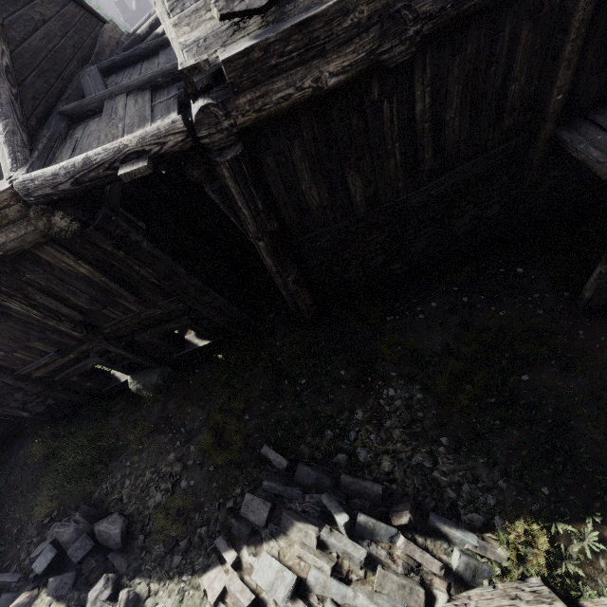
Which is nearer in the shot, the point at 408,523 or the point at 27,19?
the point at 408,523

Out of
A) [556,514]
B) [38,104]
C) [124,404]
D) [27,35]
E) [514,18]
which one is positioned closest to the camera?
[514,18]

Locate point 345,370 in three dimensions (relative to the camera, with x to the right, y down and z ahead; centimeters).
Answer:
(91, 145, 657)

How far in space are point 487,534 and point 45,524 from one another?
9170 millimetres

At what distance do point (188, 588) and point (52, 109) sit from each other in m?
8.64

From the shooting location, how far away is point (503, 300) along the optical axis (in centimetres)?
629

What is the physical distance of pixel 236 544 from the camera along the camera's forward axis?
5211 mm

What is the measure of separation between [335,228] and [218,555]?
20.4ft

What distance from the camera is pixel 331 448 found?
5773 millimetres

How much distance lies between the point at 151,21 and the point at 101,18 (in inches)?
72.6

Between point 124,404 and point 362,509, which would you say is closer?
point 362,509

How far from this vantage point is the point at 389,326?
22.2 feet

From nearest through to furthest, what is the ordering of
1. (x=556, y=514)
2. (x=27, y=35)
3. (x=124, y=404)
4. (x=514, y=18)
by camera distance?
(x=514, y=18) < (x=556, y=514) < (x=27, y=35) < (x=124, y=404)

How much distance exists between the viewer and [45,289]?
216 inches

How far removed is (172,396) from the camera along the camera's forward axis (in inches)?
297

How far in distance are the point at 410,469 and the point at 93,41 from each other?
1215 cm

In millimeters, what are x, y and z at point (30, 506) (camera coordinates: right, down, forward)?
(-6661, 4970, 7414)

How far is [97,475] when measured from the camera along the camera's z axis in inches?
268

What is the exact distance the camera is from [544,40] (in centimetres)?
408

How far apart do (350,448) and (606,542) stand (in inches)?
142

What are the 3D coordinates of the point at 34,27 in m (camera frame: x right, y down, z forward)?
(-5.02, -5.16, 5.67)

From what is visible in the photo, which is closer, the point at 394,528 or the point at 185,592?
the point at 394,528

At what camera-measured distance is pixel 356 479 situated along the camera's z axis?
5.10m
